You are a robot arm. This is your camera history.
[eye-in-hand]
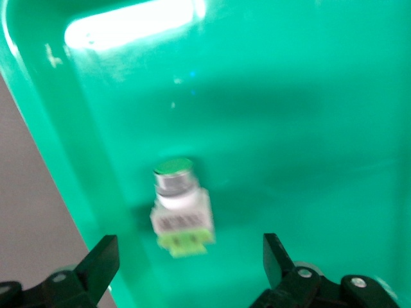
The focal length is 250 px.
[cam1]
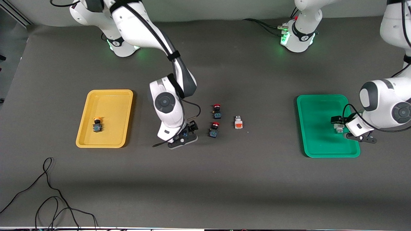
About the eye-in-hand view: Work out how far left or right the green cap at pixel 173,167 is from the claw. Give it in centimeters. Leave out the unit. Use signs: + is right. -1.2
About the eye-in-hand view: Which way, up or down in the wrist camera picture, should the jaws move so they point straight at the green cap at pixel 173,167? up
